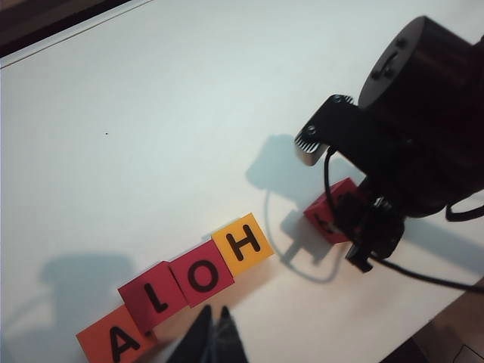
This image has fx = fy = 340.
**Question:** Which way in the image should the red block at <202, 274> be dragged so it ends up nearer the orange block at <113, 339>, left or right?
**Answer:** Left.

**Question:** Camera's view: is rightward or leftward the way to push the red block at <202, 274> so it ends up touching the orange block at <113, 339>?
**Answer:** Leftward.

